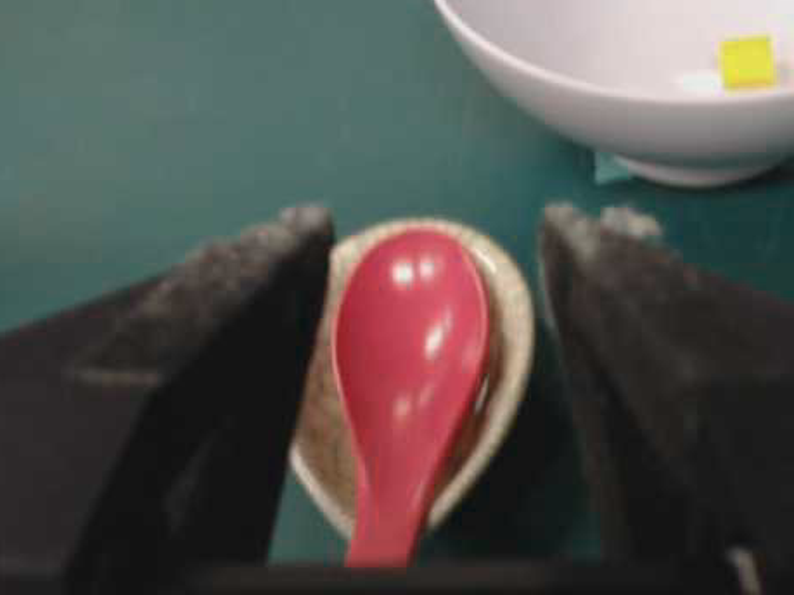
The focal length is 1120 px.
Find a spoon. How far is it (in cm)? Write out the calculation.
Position in the image: (410, 339)
Edges: (341, 396), (474, 396)
Size in the image = 474 - 341 = 133 px
Actual size: about 3.2 cm
Distance = focal length * actual size / size in the image = 1120 * 3.2 / 133 = 26.9 cm
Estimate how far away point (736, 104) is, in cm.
26.0
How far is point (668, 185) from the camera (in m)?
0.335
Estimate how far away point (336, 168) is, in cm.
36.4
